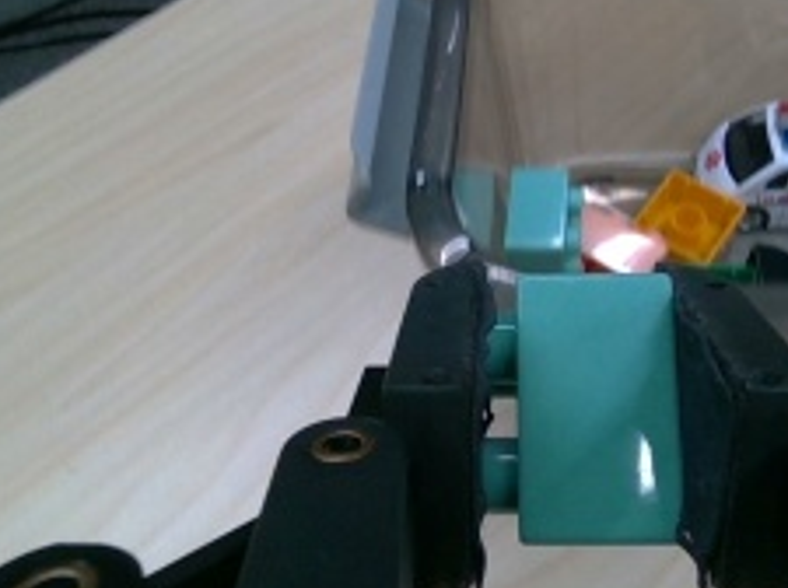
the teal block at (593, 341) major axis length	3.3 cm.
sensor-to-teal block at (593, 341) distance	9.7 cm.
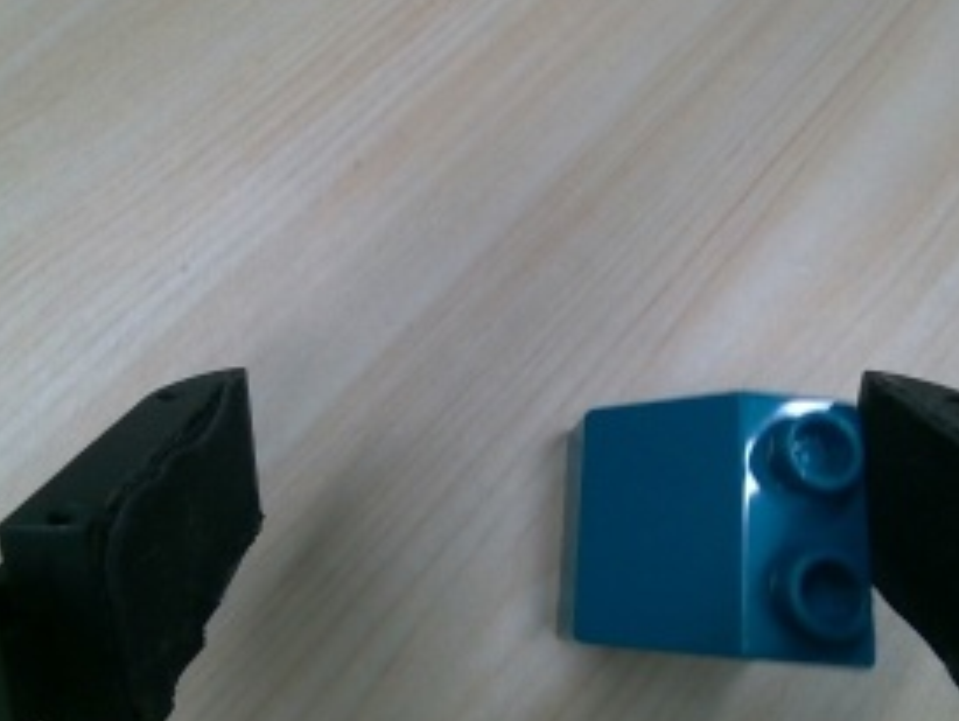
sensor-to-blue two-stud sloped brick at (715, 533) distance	9.2 cm.
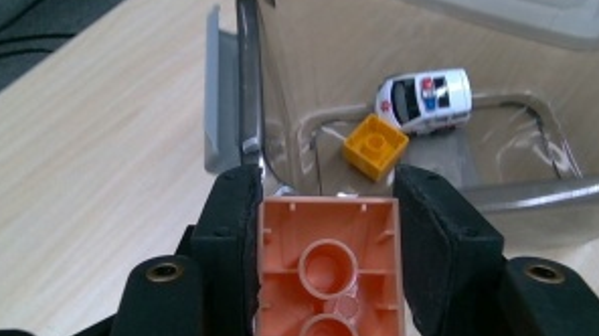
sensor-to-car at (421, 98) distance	29.1 cm.
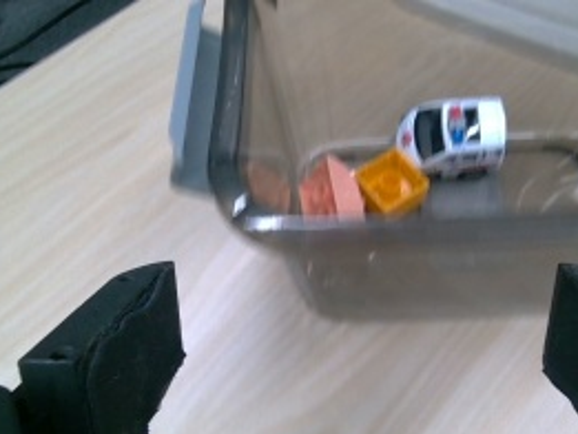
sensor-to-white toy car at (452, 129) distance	27.2 cm.
